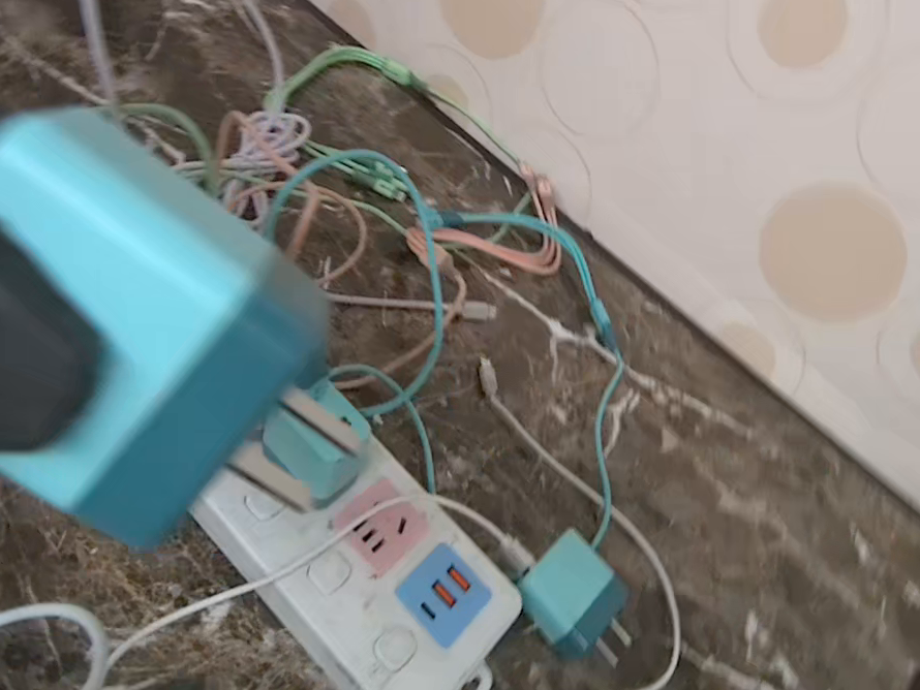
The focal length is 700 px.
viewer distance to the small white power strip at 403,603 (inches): 12.1
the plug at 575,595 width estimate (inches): 1.8
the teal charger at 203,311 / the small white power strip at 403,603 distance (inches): 9.8
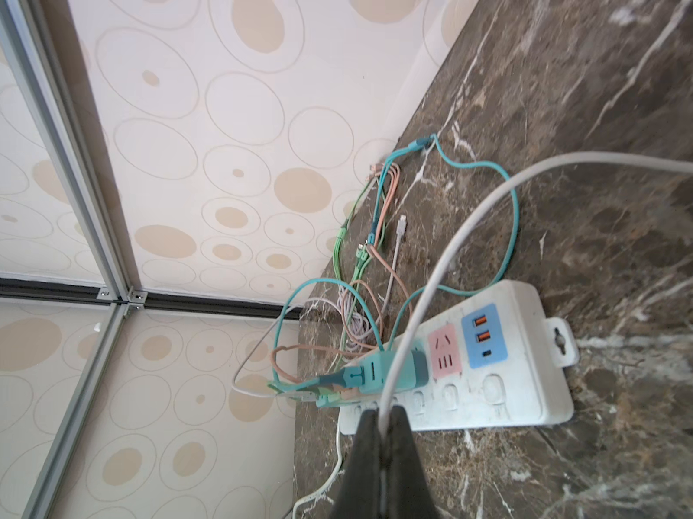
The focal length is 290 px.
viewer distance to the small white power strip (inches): 7.1
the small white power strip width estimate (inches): 4.3
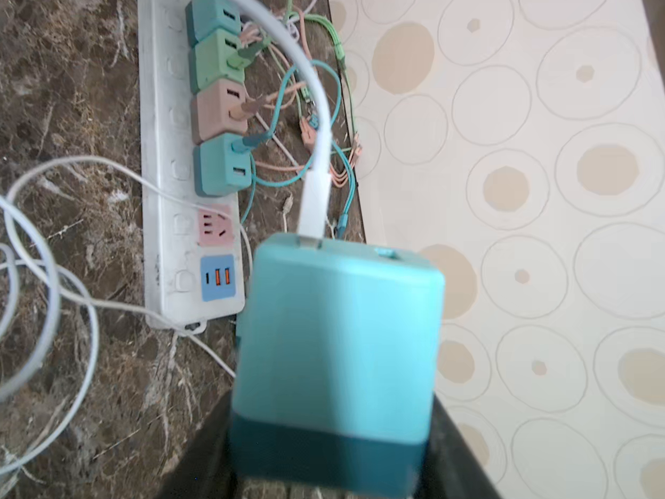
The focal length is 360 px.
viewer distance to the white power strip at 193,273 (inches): 11.3
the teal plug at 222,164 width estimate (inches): 1.8
